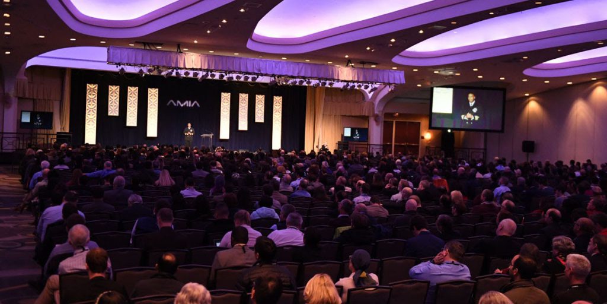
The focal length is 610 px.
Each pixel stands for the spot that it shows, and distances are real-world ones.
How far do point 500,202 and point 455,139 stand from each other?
19.4 m

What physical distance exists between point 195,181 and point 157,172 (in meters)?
0.89

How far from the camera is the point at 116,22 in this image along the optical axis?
16031 mm

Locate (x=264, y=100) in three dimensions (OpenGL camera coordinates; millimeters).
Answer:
(-1867, 2494, -29172)

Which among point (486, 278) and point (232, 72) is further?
point (232, 72)

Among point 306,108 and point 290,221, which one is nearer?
point 290,221

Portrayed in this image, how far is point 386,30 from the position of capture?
1451 cm

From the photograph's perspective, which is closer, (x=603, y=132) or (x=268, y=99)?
(x=603, y=132)

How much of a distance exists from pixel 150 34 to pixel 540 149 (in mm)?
16667

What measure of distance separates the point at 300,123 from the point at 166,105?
6.62 meters

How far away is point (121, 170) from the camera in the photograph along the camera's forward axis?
1070cm

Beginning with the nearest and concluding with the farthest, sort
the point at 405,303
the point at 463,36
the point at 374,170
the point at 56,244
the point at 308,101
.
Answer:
the point at 405,303, the point at 56,244, the point at 374,170, the point at 463,36, the point at 308,101

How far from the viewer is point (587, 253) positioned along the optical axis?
629 centimetres

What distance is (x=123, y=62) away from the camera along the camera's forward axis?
55.5 feet

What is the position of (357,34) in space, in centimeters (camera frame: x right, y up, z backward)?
(139, 302, -1556)

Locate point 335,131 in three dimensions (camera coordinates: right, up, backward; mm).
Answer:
(1515, 977, -28984)

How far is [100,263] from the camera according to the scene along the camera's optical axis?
4059 millimetres

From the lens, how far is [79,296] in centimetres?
412

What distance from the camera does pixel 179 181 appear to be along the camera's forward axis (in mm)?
11828

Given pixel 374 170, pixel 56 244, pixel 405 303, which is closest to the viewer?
pixel 405 303

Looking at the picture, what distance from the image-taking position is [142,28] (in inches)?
622

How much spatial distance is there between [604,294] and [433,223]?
3551mm

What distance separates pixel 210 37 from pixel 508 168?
8.76 meters
